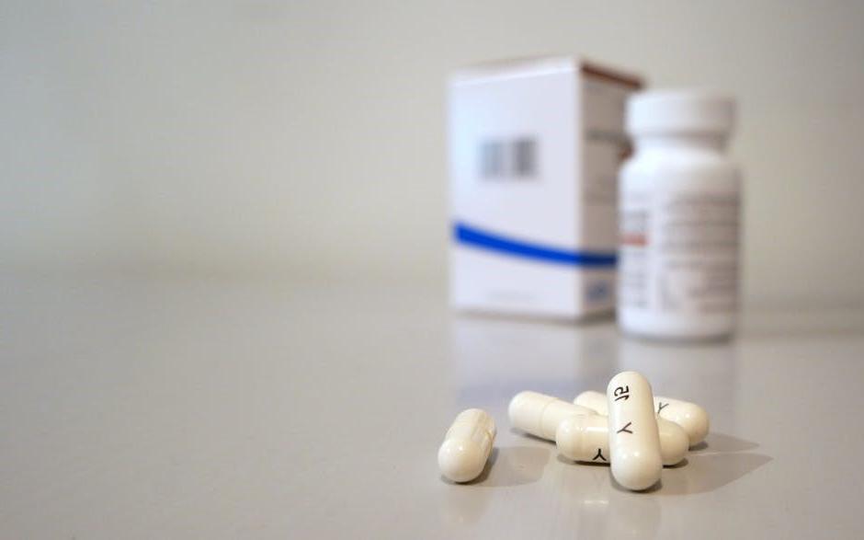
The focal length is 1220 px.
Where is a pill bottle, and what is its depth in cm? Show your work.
Position in the image: (679, 217)
Edge pixels: (677, 338), (681, 90)
Size in the image = sqrt((681 - 677)^2 + (338 - 90)^2) = 248 px
Actual size: about 7.2 cm
Depth = focal length * actual size / size in the image = 1220 * 7.2 / 248 = 35.4 cm
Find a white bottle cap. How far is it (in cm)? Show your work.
Position in the image: (679, 112)
Edge pixels: (627, 113), (734, 111)
Size in the image = sqrt((734 - 627)^2 + (113 - 111)^2) = 107 px
Actual size: about 3.1 cm
Depth = focal length * actual size / size in the image = 1220 * 3.1 / 107 = 35.3 cm
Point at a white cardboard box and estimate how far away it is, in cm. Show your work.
Position in the image: (536, 185)
Edge pixels: (528, 314), (541, 58)
Size in the image = sqrt((541 - 528)^2 + (314 - 58)^2) = 256 px
Actual size: about 8.5 cm
Depth = focal length * actual size / size in the image = 1220 * 8.5 / 256 = 40.5 cm
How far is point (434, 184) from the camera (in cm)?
51.3
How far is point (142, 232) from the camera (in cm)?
45.6
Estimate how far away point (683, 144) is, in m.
0.359
